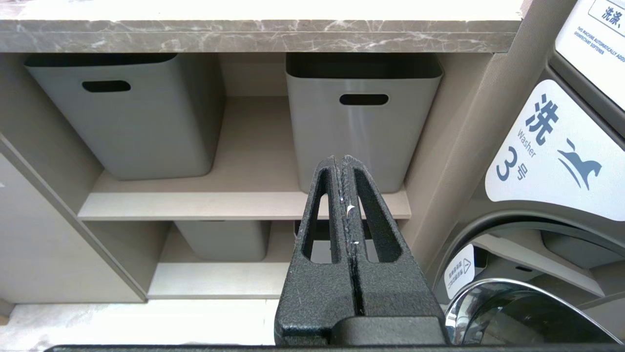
> Is the grey storage bins located at 363,122 in front of the spot at 546,164, as seen from the camera? Return a boolean.
false
> Checking: how far is the spot at 468,117 from my camera right now in millimetres?
I'd say 440 mm.
> I'd like to know how much farther the spot at 121,119 is than the spot at 47,23 from where the camera is. (Unit: millimetres)
The spot at 121,119 sits 261 mm further back.
> Is the spot at 335,142 located more distant from the camera compared to the spot at 75,14? Return a boolean.
true
> I'd like to know the distance between the grey storage bins located at 363,122 and the spot at 286,224. (Unit: millimetres)
Estimated: 665 mm.
> If I'm looking through this camera, how far away is the spot at 286,224 in millimetres?
The depth is 1141 mm.
